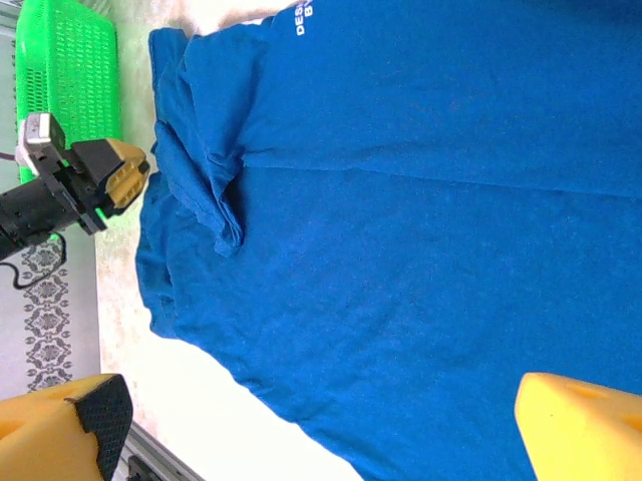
Query: Say which is more distant from the camera: the spot at pixel (241,368) or the spot at pixel (475,50).
Result: spot at pixel (241,368)
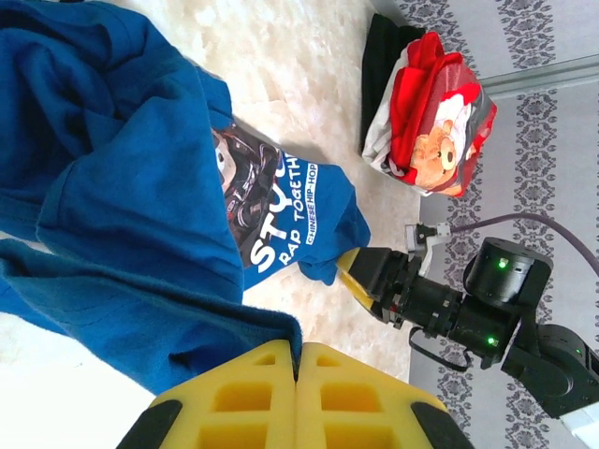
Query: Say which is more distant from the camera: the spot at pixel (239,67) or the spot at pixel (36,170).
Result: spot at pixel (239,67)
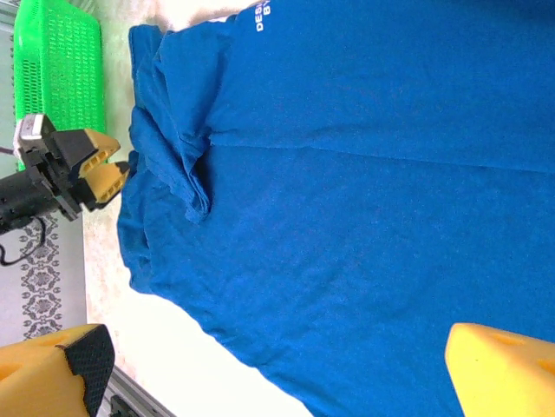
Query: Say which is more distant from the camera: the spot at pixel (540,309) or the spot at pixel (277,197).
Result: spot at pixel (277,197)
